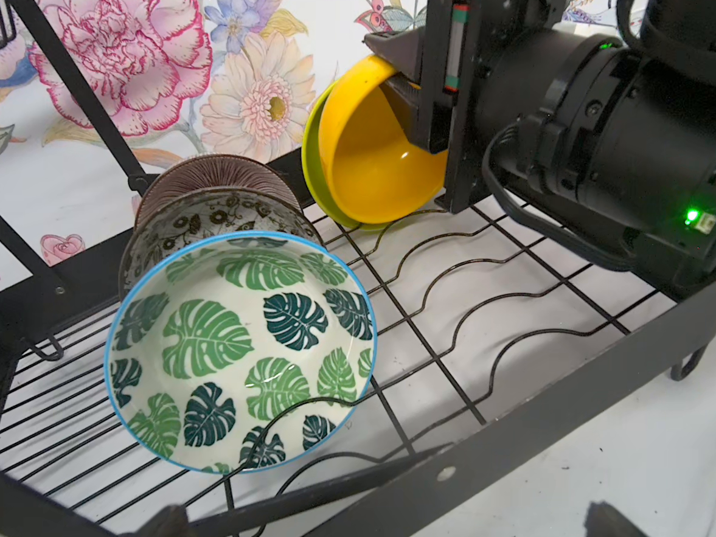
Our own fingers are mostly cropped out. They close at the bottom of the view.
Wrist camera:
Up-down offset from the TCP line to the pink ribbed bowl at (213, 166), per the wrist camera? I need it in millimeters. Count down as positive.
-41

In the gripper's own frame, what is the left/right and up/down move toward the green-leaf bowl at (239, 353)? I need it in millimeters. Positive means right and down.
[-84, 46]

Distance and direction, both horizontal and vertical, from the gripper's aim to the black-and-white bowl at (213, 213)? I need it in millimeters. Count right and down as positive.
[-96, -24]

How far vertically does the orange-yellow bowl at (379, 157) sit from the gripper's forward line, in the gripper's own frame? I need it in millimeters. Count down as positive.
-39

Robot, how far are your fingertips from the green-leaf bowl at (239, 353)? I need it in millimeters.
170

